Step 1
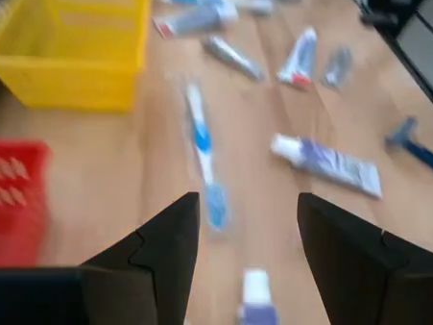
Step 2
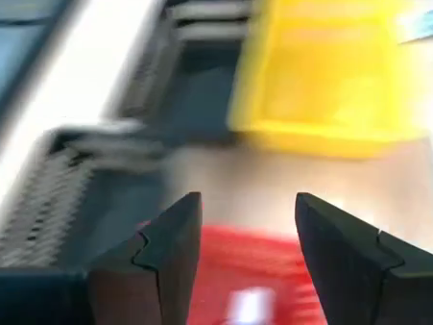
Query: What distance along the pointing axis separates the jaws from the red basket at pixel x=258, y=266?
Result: roughly 0.076 m
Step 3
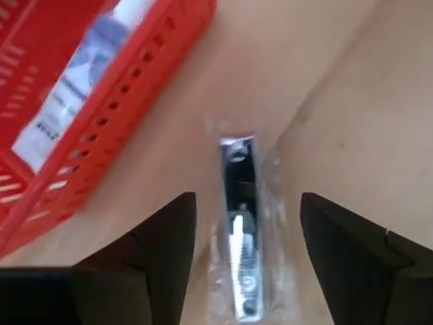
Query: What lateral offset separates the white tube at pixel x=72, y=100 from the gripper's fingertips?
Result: left: 0.078 m
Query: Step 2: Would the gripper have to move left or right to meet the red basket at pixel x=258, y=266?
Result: right
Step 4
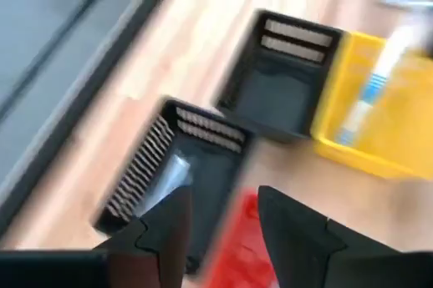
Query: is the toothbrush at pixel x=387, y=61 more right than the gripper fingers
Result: yes
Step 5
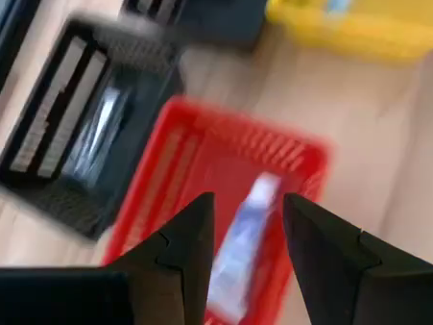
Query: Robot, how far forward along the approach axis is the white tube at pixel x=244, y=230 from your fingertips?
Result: roughly 0.093 m
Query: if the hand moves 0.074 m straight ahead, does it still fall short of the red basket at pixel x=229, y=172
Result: yes
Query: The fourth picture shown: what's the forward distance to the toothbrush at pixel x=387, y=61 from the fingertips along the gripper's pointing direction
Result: roughly 0.212 m
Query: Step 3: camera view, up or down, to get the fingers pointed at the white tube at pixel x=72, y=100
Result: up
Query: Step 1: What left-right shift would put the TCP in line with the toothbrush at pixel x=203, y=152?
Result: left: 0.027 m
